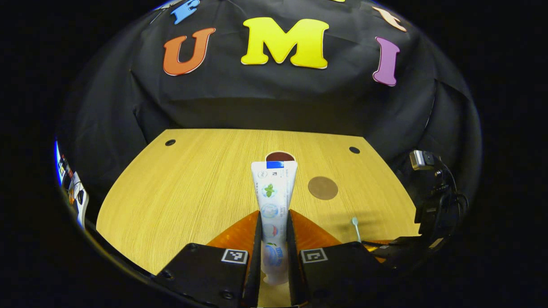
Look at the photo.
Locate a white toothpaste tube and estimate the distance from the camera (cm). x=273, y=188, 11.7cm
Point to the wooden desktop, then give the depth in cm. x=182, y=192, 32.3cm
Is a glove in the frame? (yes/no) No
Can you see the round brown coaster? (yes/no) Yes
